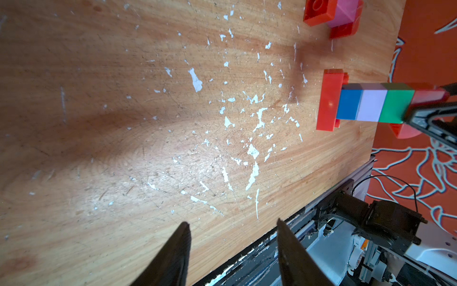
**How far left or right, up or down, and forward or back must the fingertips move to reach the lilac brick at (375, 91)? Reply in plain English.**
Travel 153 mm to the right, 53 mm up and 110 mm forward.

